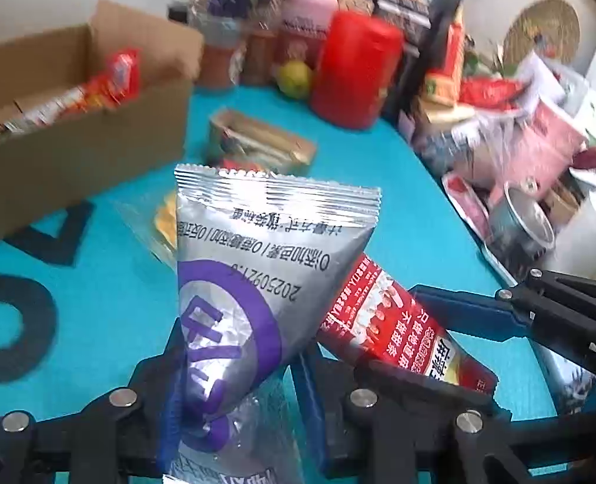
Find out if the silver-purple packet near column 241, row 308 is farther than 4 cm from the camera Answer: yes
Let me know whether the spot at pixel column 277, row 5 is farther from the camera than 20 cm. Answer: yes
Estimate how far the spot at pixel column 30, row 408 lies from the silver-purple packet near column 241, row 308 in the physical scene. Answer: approximately 16.4 cm
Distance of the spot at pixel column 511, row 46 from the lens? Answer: approximately 52.8 cm
